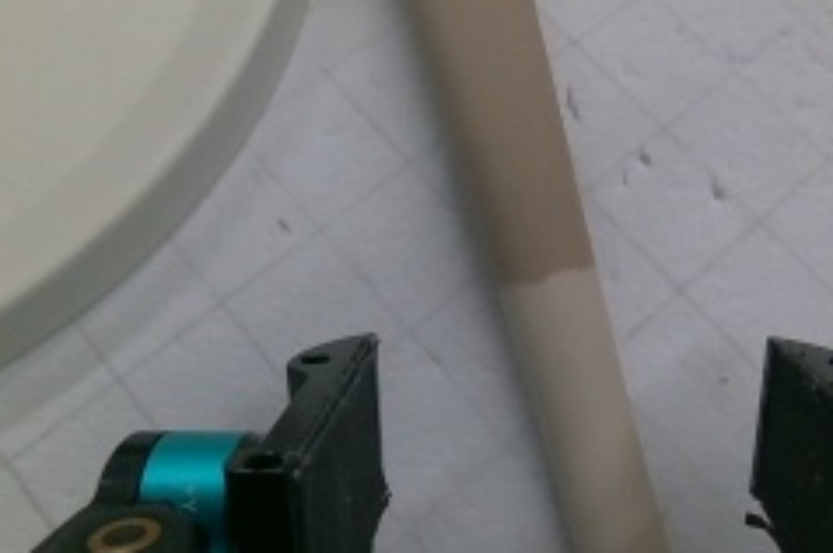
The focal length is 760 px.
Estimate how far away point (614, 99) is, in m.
0.14
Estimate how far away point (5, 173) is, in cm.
11.6
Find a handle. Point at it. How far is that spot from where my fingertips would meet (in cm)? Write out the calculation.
Where the fingertips would meet: pixel (562, 407), depth: about 11.4 cm
Handle: pixel (579, 372), depth: about 11.9 cm
Ahead = object depth - fingertip depth = 11.9 - 11.4 = 0.5 cm
Right of the fingertips: about 0.3 cm
Down from the fingertips: about -0.5 cm
Straight-line distance = sqrt(ahead^2 + right^2 + down^2) = sqrt(0.5^2 + 0.3^2 + (-0.5)^2) = 0.8 cm
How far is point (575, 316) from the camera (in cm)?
11.9
